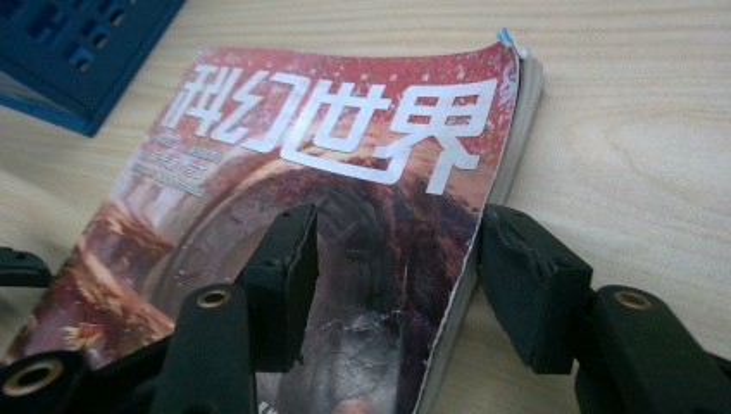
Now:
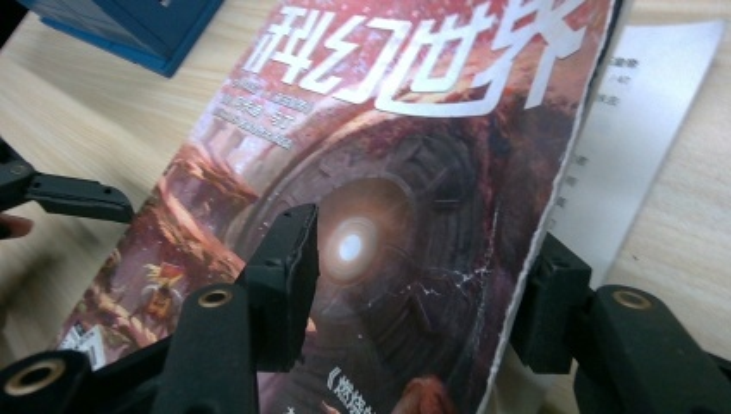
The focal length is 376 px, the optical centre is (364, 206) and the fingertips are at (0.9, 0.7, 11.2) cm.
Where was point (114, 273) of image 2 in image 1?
[29, 341]
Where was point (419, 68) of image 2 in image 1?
[320, 124]
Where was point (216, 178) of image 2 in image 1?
[134, 232]
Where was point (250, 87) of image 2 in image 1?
[167, 141]
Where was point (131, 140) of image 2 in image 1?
[52, 202]
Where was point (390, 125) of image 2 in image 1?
[296, 175]
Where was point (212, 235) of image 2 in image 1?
[131, 289]
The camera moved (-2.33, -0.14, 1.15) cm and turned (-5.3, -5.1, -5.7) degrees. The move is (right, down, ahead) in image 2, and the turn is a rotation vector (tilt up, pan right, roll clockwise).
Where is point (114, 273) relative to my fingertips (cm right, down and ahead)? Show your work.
In image 1: (29, 341)
Lens distortion: small
Without the rotation = (29, 341) rotated by (5.3, 5.1, 5.7) degrees = (83, 266)
Parallax in x = 83 - 114 = -31 px
Pixels from centre = 83 - 364 = -281 px
Depth = (focal length * move right - pixels from centre * move ahead) / parallax = (376 * (-2.33) - (-281) * 1.15) / (-31) = (-876.08 - (-323.15)) / (-31) = -552.93 / (-31) = 17.8 cm
Right of the camera ≈ -12.0 cm
Down from the camera ≈ 3.2 cm
Offset = (right, down, depth) - fingertips = (-12.0, 3.2, 17.8) - (0.9, 0.7, 11.2) = (-12.9, 2.5, 6.6) cm
Between the fingers? no
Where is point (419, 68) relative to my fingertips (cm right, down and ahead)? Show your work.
In image 1: (320, 124)
Lens distortion: small
Without the rotation = (320, 124) rotated by (5.3, 5.1, 5.7) degrees = (363, 85)
Parallax in x = 363 - 419 = -56 px
Pixels from centre = 363 - 364 = -1 px
Depth = (focal length * move right - pixels from centre * move ahead) / parallax = (376 * (-2.33) - (-1) * 1.15) / (-56) = (-876.08 - (-1.15)) / (-56) = -874.93 / (-56) = 15.6 cm
Right of the camera = (x - centre x) * depth / focal length = (419 - 364) * 15.6 / 376 = 2.3 cm
Down from the camera = (y - centre y) * depth / focal length = (68 - 206) * 15.6 / 376 = -5.7 cm
Offset = (right, down, depth) - fingertips = (2.3, -5.7, 15.6) - (0.9, 0.7, 11.2) = (1.4, -6.4, 4.4) cm
Between the fingers? no
